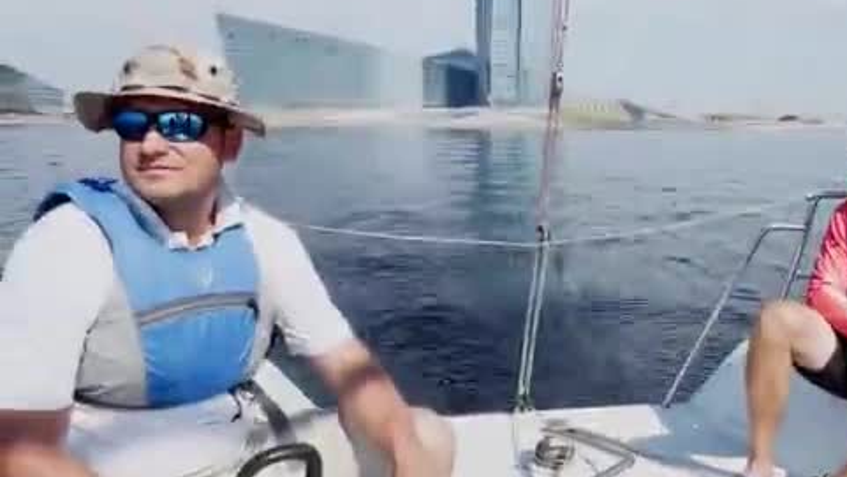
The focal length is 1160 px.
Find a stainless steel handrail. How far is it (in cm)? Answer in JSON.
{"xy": [742, 268], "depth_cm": 330.2}
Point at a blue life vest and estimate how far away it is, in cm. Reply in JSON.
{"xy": [166, 308], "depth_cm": 177.8}
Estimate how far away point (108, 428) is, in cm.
179.9
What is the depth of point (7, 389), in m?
1.602
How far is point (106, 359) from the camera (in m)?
1.750
